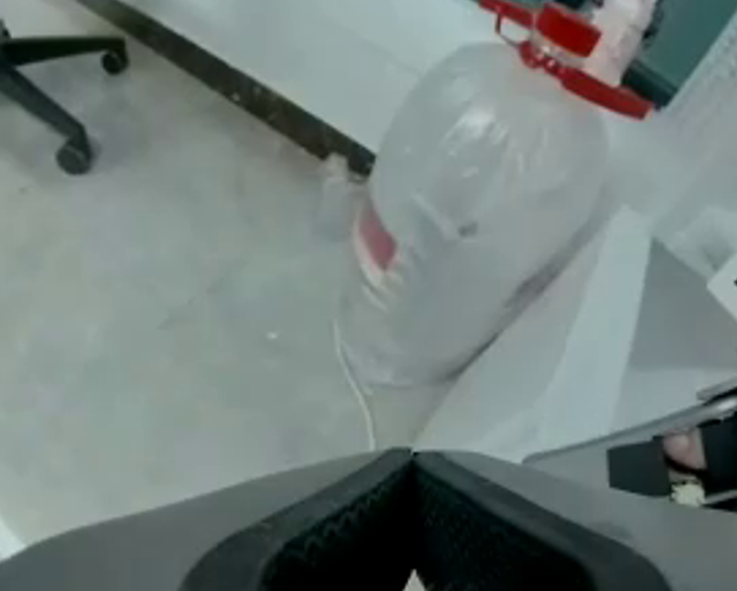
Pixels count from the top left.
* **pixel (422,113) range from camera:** 37 cm
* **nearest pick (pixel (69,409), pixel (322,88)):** Pixel (69,409)
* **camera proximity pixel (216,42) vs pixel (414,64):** Pixel (414,64)
